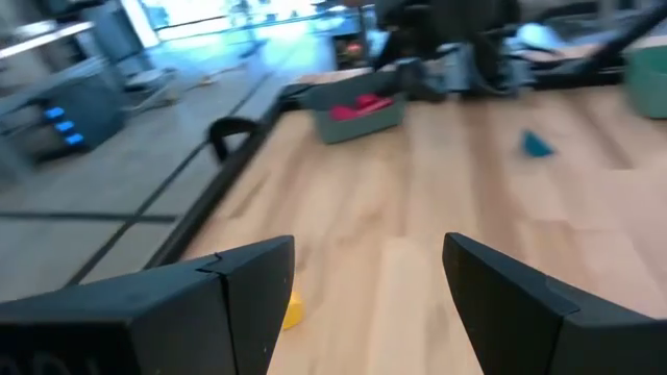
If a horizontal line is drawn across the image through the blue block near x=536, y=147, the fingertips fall below it.
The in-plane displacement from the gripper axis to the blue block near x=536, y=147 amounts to 23.2 cm right and 3.4 cm down.
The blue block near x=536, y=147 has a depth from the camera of 40.9 cm.
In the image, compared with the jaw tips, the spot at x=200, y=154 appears higher.
